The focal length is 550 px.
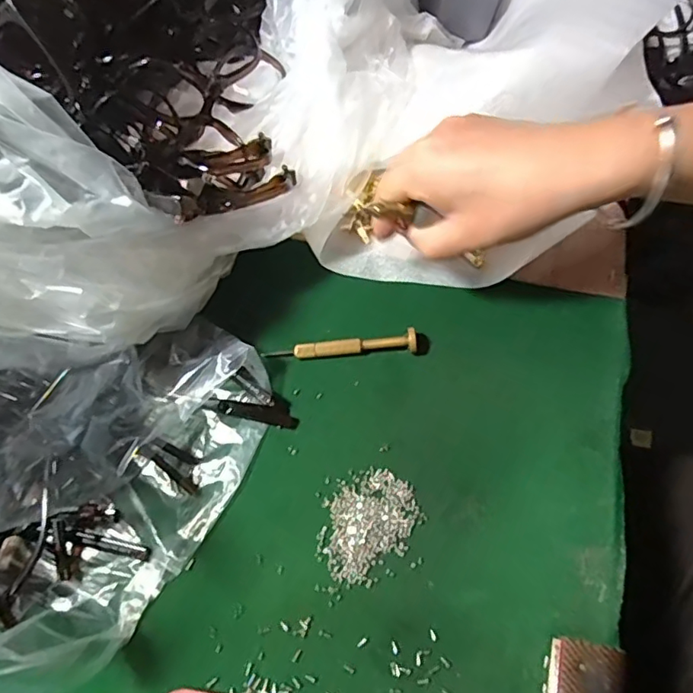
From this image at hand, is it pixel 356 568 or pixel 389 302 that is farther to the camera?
pixel 389 302

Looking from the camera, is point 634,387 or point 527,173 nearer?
point 527,173

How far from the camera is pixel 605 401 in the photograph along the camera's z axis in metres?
0.322

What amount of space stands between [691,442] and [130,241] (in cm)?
132.1

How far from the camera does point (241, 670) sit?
271mm

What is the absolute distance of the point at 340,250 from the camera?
368 mm

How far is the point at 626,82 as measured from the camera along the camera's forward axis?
1.205 ft

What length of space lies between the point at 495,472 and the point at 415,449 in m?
0.046

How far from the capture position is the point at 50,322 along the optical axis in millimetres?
271

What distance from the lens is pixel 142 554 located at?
11.58 inches

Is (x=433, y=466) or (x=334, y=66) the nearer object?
(x=433, y=466)

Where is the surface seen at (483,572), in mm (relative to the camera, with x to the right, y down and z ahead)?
(71, 117, 286)

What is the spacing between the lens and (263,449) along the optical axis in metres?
0.317

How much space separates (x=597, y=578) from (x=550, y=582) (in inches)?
0.93

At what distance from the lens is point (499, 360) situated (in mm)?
336

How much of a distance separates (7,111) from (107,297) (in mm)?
87

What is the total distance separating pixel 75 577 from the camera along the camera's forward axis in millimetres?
291

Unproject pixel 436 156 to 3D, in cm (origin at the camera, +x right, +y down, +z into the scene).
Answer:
(4.3, -9.1, 26.3)

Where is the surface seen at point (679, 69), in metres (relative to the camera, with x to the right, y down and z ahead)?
(0.276, -0.229, 0.456)

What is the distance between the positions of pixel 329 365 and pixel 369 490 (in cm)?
7.9

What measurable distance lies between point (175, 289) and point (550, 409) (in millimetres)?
224

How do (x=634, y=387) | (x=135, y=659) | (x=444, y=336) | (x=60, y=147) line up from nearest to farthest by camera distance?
(x=60, y=147)
(x=135, y=659)
(x=444, y=336)
(x=634, y=387)

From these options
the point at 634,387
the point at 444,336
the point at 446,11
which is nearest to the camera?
the point at 444,336
